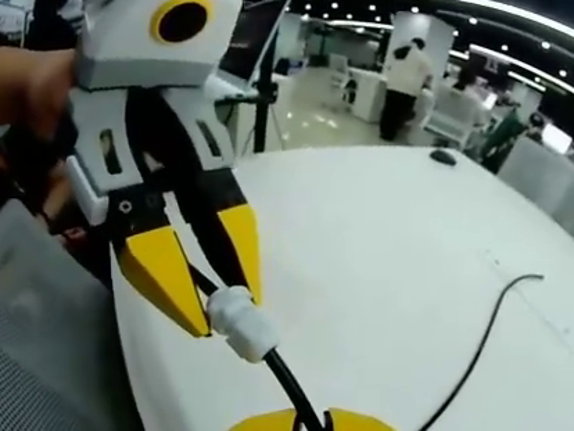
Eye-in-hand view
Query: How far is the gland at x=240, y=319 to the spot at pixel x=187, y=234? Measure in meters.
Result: 0.334 meters
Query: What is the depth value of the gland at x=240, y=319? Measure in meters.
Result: 0.110 meters
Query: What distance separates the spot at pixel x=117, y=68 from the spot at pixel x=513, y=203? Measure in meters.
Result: 1.030 meters
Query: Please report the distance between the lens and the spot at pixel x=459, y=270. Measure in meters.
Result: 0.419 meters
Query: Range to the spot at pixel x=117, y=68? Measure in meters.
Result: 0.107 meters
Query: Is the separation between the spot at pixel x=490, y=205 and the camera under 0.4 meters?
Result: nope
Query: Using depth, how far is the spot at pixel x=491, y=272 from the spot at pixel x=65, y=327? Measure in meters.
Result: 0.635 meters
